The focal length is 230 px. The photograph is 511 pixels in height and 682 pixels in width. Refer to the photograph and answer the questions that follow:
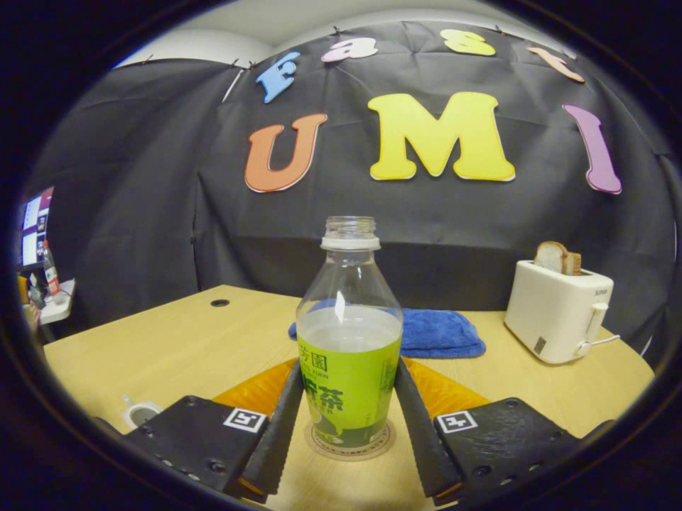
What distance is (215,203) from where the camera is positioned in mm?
862

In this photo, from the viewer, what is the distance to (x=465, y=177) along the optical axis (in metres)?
0.439

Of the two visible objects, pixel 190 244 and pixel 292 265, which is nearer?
pixel 292 265

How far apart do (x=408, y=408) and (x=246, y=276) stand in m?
0.824

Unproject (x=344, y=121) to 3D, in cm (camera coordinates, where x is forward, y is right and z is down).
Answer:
(59.2, 0.5, -46.9)

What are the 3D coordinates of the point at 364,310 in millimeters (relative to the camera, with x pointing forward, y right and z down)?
(109, 11, 31)

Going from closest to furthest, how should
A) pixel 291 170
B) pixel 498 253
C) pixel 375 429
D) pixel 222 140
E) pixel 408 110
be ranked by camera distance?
pixel 375 429 < pixel 498 253 < pixel 408 110 < pixel 291 170 < pixel 222 140

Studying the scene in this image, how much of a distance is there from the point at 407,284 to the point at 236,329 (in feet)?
1.343

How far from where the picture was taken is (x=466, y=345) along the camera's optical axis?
30.4cm

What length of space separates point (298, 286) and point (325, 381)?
604 millimetres

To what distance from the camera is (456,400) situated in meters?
0.073

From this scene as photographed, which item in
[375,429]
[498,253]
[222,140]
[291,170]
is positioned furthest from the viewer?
[222,140]

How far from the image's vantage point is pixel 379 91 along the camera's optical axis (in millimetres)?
529

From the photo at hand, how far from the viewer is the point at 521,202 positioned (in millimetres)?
377

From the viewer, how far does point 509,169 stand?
38.2 cm

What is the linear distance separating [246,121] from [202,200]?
46.9 centimetres

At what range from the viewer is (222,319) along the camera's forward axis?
467mm

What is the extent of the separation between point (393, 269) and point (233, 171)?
0.793m

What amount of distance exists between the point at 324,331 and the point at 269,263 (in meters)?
0.674

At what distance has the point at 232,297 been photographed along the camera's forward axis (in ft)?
2.107

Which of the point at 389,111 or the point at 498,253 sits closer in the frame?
the point at 498,253

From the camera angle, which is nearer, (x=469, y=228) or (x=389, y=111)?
(x=469, y=228)

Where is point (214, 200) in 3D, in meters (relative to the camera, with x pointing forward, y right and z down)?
(0.863, -0.554, -0.274)
